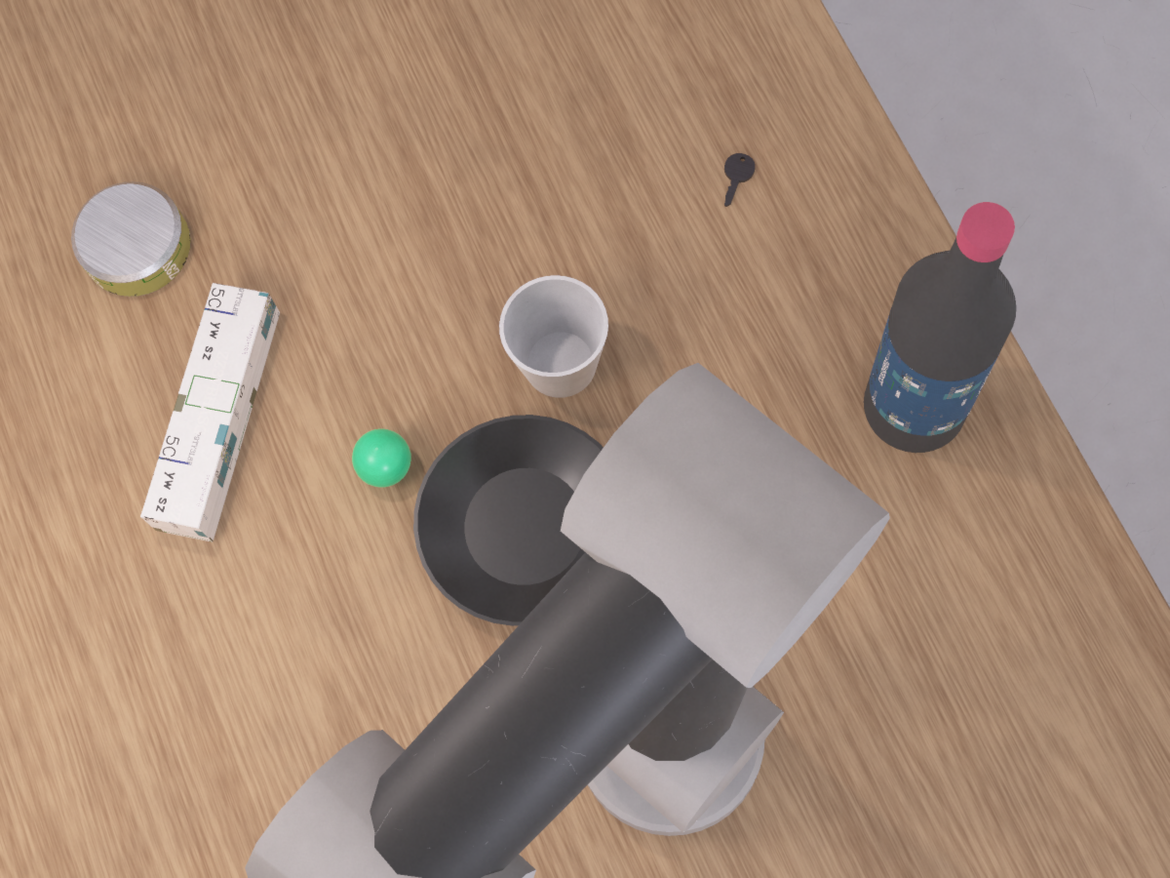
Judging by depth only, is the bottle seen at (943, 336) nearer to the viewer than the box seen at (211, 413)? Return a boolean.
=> True
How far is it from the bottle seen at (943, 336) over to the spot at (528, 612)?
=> Roughly 0.35 meters in a straight line.
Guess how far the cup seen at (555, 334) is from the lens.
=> It's 1.26 meters away.
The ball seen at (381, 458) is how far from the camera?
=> 1.19 meters from the camera.
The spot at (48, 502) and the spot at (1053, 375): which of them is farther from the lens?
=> My answer is the spot at (1053, 375).
